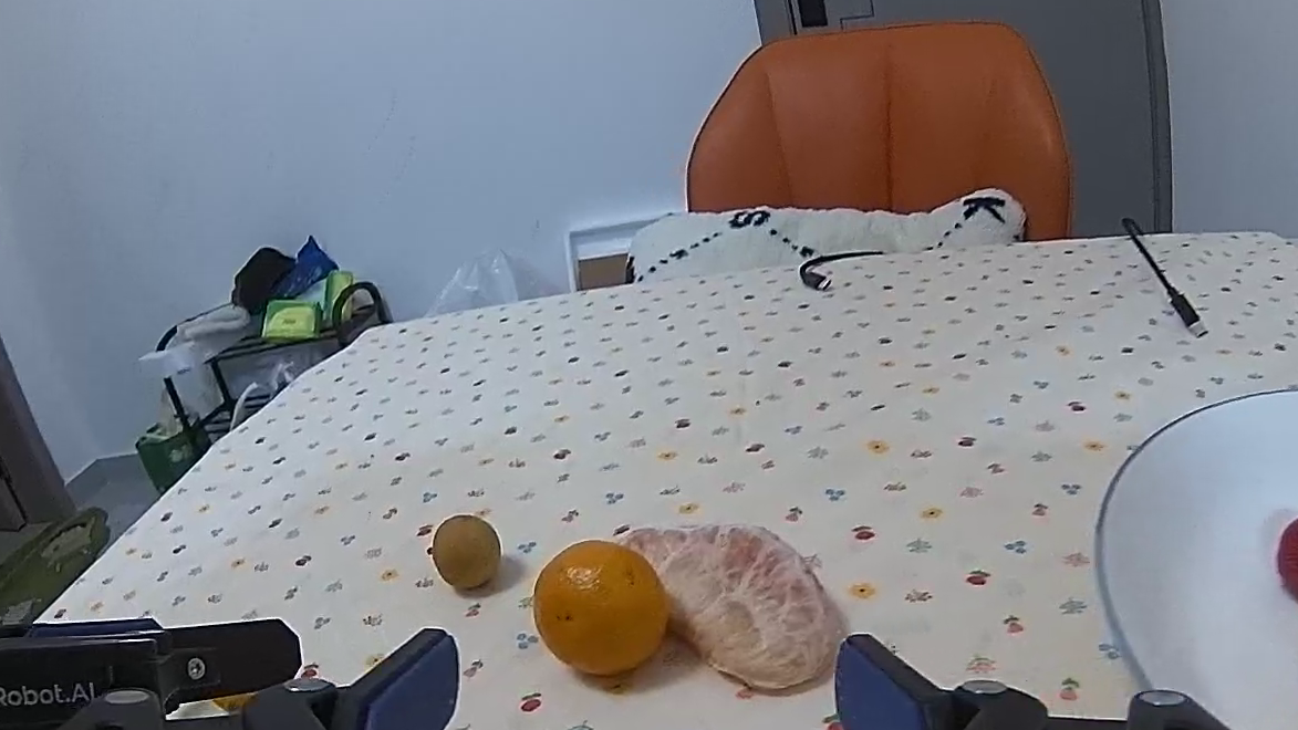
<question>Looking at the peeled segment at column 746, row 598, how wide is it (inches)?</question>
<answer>approx. 1.7 in</answer>
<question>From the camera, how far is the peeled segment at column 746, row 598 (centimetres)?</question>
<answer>approx. 23.8 cm</answer>
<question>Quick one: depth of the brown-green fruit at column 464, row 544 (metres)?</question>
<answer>approx. 0.287 m</answer>
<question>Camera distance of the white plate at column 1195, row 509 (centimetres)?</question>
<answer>approx. 21.1 cm</answer>
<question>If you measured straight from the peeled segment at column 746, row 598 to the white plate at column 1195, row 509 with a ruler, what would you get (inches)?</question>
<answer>approx. 5.6 in</answer>
